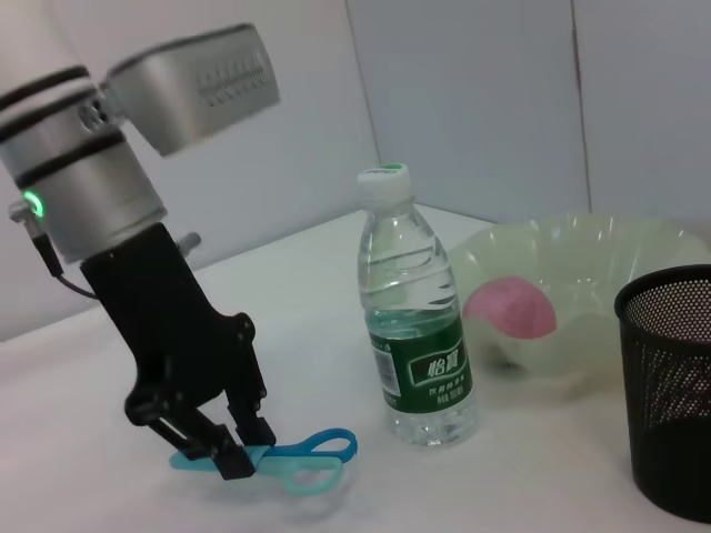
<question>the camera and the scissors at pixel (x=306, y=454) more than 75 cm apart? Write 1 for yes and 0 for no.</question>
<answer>0</answer>
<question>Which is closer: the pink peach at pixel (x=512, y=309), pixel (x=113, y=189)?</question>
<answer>Pixel (x=113, y=189)</answer>
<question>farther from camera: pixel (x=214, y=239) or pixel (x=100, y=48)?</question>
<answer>Pixel (x=214, y=239)</answer>
